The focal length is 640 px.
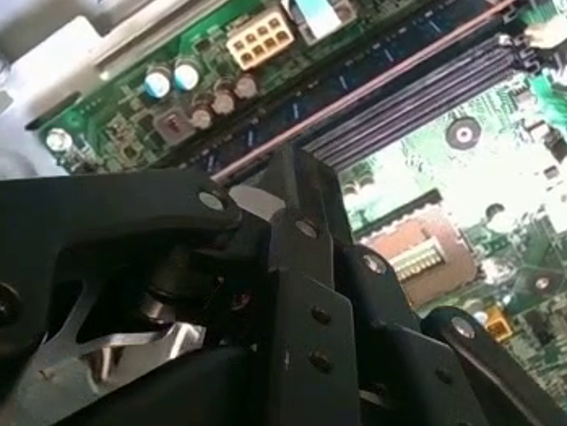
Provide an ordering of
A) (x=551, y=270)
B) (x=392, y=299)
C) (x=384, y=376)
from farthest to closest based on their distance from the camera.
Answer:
(x=551, y=270) > (x=392, y=299) > (x=384, y=376)

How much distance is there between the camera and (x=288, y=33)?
0.625ft

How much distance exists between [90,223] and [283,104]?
0.387ft

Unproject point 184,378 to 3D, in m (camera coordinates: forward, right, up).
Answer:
(0.080, -0.012, -0.020)

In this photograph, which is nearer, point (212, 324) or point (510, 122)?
point (212, 324)

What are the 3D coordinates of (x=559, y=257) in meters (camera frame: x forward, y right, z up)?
(0.249, 0.107, -0.017)

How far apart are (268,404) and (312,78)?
0.143 m

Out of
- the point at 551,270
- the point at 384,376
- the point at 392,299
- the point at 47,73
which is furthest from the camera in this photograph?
the point at 551,270

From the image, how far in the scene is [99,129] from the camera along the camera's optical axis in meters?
0.219

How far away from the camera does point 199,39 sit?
203mm

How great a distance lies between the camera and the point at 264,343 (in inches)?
3.34

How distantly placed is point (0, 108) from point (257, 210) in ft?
0.381

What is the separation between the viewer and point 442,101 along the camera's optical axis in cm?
21.0

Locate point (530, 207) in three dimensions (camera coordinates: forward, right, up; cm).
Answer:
(23.7, 9.1, 0.2)

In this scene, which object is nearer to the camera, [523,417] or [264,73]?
[523,417]

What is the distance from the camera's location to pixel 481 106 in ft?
0.711

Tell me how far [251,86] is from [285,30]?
20 mm

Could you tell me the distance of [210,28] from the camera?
0.659ft

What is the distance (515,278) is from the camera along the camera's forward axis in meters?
0.254

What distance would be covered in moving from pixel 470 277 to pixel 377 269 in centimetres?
13.4

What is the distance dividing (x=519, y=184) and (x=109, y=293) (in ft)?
0.566

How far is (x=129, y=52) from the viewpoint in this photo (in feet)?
0.701

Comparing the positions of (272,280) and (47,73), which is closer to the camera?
(272,280)
